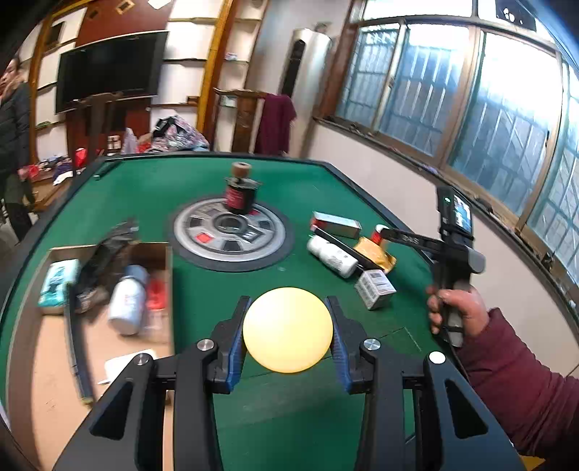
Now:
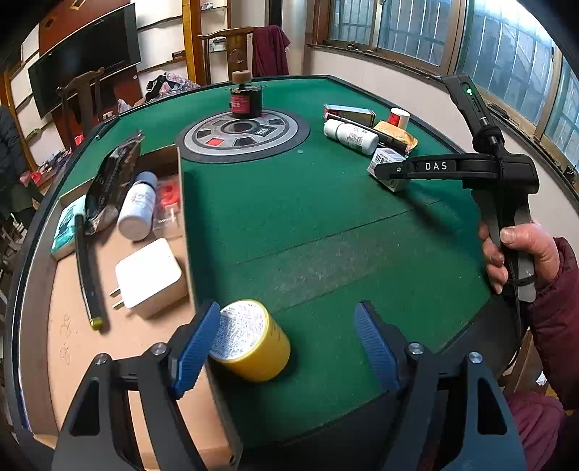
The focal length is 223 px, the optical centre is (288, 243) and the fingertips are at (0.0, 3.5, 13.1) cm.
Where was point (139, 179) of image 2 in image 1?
[131, 274]
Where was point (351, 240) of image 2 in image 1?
[313, 372]
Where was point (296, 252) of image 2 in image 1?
[263, 379]
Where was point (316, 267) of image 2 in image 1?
[278, 394]
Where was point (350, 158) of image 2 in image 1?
[328, 281]
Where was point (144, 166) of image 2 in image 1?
[136, 256]
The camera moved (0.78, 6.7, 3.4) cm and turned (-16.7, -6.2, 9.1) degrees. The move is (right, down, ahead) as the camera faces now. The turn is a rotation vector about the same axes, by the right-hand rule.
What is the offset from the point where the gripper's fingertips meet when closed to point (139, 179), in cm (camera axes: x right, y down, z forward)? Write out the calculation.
Same point in image 1: (131, 274)
Lens distortion: too large to triangulate
Depth ≈ 19.3 cm
Right of the camera ≈ -16.0 cm
Down from the camera ≈ -6.9 cm
From the fingertips = (right, down, depth) − fingertips = (-16.0, -6.9, 19.3) − (0.0, 3.5, 13.1) = (-16.0, -10.4, 6.2) cm
Would closing now pinch that exact spot? no
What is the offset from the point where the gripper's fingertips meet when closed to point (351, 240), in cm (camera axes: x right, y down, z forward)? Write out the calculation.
Same point in image 1: (313, 372)
Lens distortion: too large to triangulate
Depth ≈ 19.7 cm
Right of the camera ≈ 5.7 cm
Down from the camera ≈ -0.4 cm
From the fingertips = (right, down, depth) − fingertips = (5.7, -0.4, 19.7) − (0.0, 3.5, 13.1) = (5.7, -3.9, 6.6) cm
Would closing now pinch that exact spot? no
